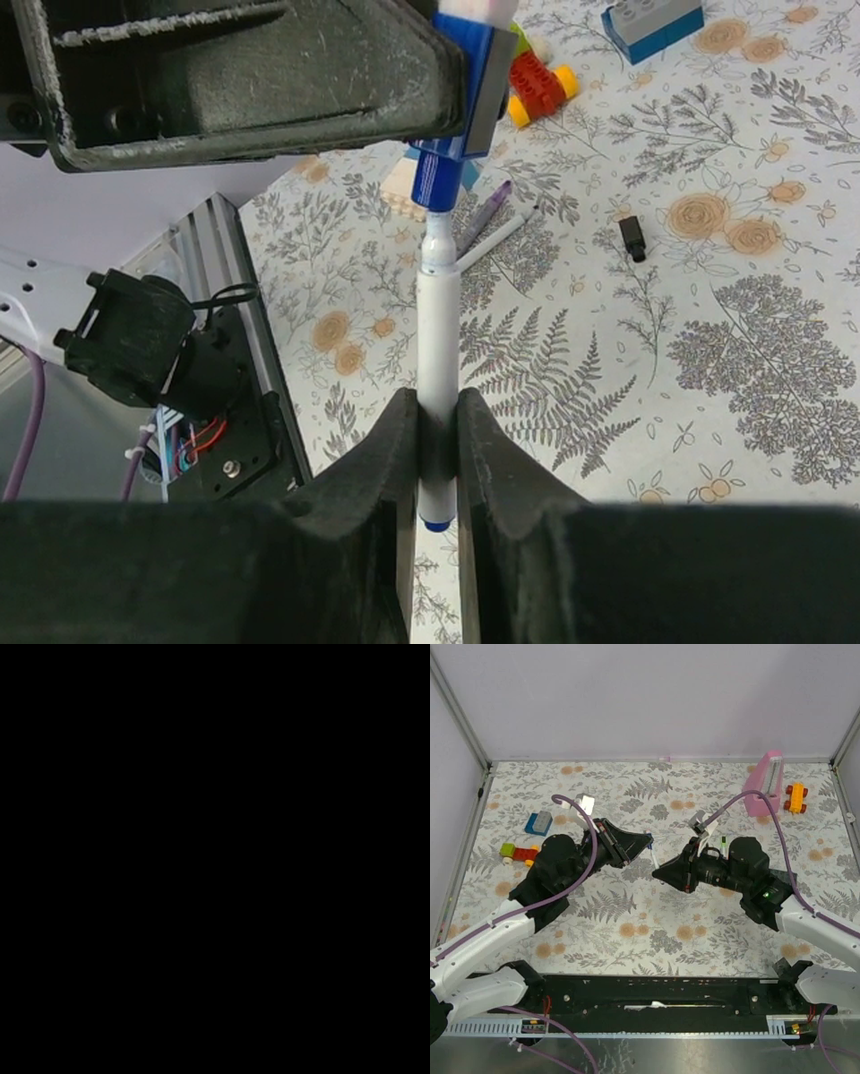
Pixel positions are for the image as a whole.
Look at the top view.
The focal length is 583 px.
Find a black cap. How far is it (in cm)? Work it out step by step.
Location: (633, 238)
Edge pixels: (627, 218), (639, 262)
Apparent span = √((639 − 627)² + (262 − 218)²) = 46 px
True span ≈ 3.2 cm
Distance from the camera = focal length × true span / apparent span = 583 × 3.2 / 46 = 40.6 cm
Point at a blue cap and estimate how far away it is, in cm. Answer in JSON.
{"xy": [438, 183], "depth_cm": 10.7}
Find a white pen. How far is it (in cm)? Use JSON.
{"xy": [441, 337], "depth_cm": 12.2}
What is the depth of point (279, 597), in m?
0.040
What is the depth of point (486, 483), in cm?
8.5
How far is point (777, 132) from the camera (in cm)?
40.0
